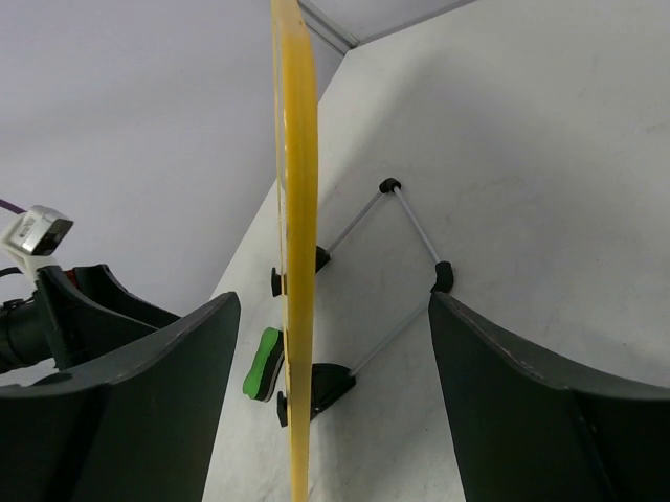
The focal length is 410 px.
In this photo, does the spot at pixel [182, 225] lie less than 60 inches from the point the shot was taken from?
Yes

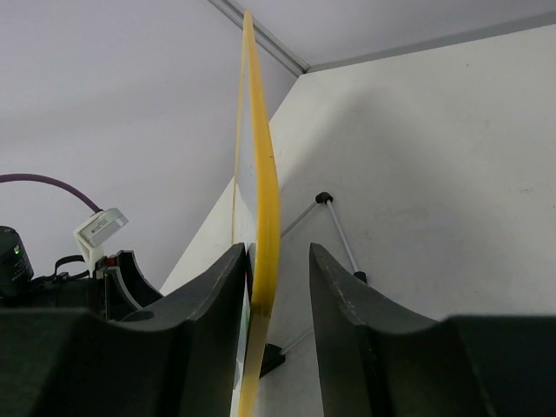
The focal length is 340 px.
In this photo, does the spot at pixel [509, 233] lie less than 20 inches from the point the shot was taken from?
Yes

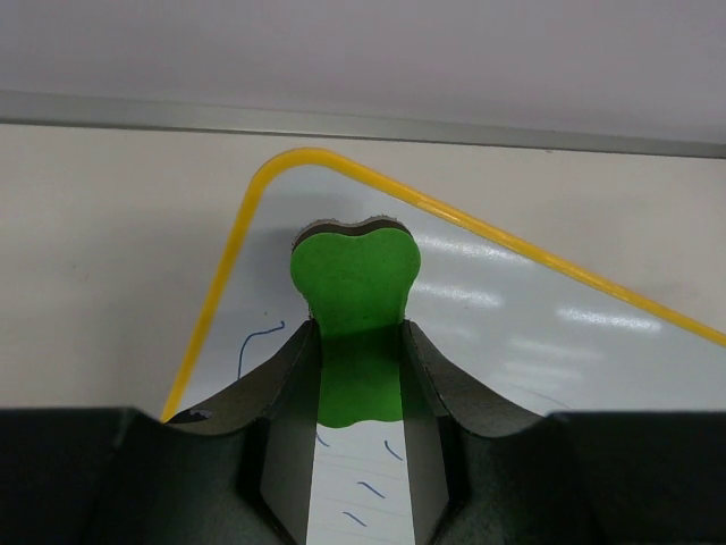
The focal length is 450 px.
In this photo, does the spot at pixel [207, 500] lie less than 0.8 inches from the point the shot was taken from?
No

